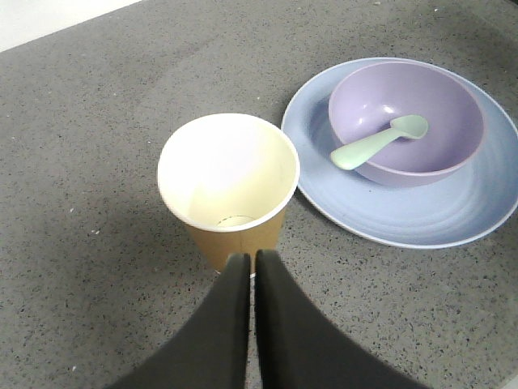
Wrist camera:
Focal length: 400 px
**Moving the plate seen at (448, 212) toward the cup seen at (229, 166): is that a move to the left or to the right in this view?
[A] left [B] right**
A

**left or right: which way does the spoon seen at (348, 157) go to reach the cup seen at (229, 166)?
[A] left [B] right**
A

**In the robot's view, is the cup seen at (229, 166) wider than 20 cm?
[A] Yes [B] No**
B

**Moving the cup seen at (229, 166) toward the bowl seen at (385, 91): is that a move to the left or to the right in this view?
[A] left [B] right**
B

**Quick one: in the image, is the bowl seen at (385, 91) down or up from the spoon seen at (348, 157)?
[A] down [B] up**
B

